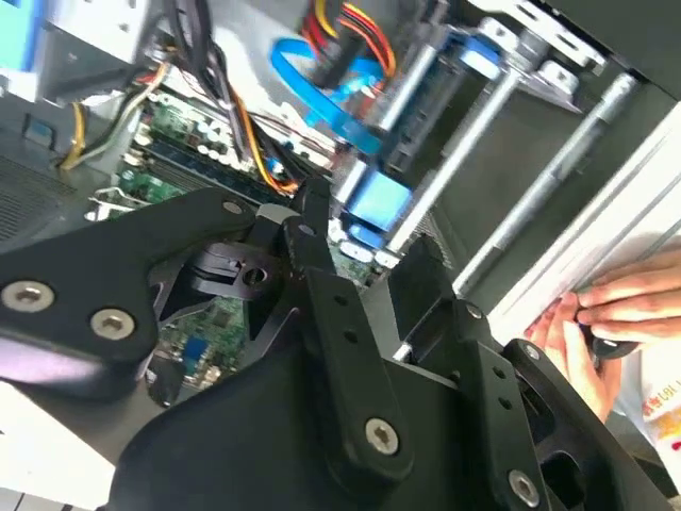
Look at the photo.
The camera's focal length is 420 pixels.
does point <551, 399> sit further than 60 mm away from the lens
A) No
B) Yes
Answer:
B
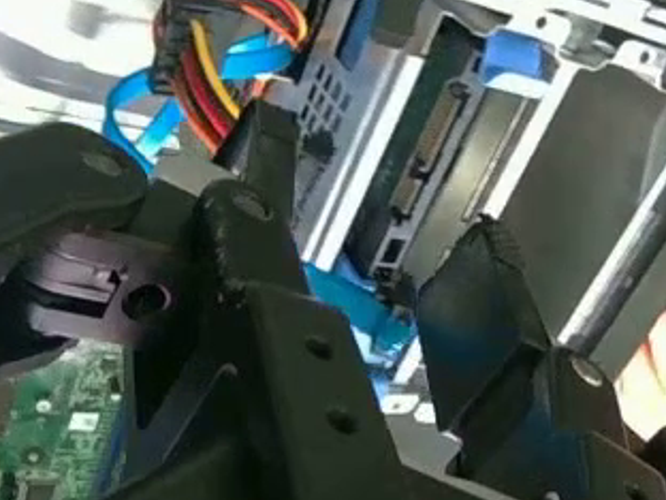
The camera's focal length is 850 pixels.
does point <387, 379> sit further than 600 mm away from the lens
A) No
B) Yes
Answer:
A
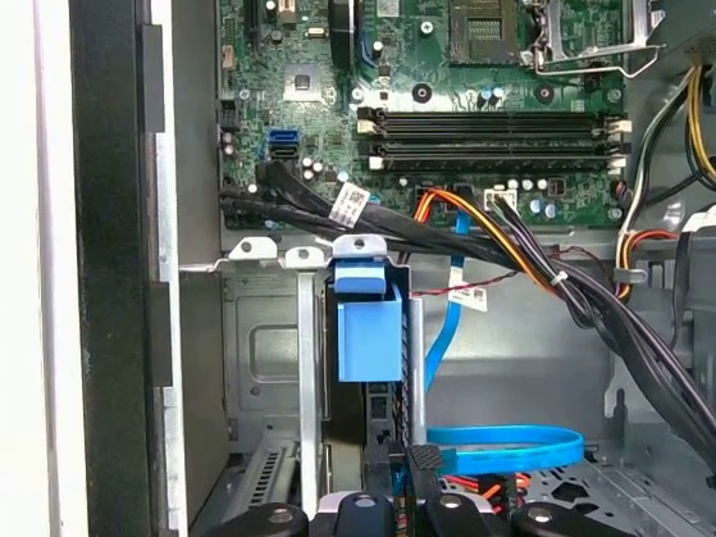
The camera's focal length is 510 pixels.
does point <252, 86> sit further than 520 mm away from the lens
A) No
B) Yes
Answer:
A
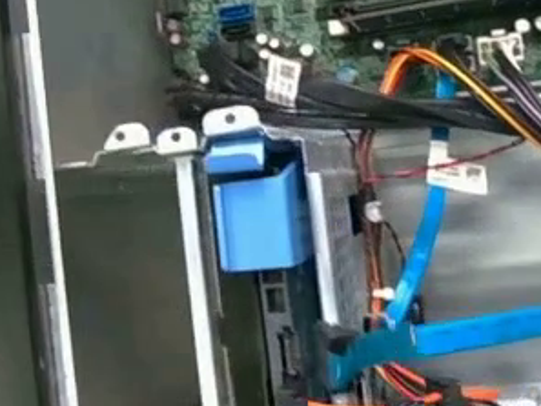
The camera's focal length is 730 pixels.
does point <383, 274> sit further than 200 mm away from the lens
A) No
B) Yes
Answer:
B
